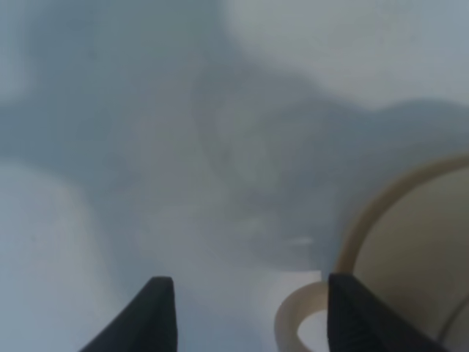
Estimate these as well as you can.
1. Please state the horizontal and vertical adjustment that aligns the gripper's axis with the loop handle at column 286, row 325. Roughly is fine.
Move the gripper 2 centimetres to the right and 7 centimetres down.
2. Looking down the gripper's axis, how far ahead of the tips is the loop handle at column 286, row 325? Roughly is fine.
Looks like 6 centimetres.
